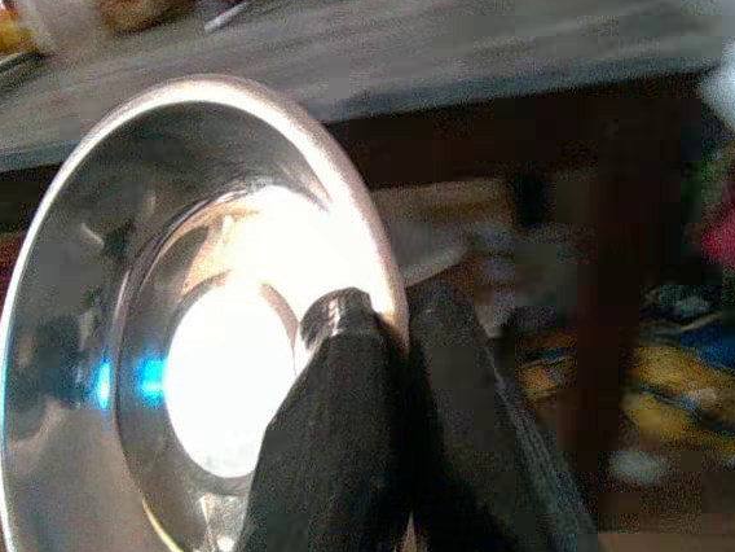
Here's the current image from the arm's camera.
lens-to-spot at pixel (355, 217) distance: 9 cm.
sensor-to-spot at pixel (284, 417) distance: 7 cm.
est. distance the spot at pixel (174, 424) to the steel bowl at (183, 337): 3 cm.
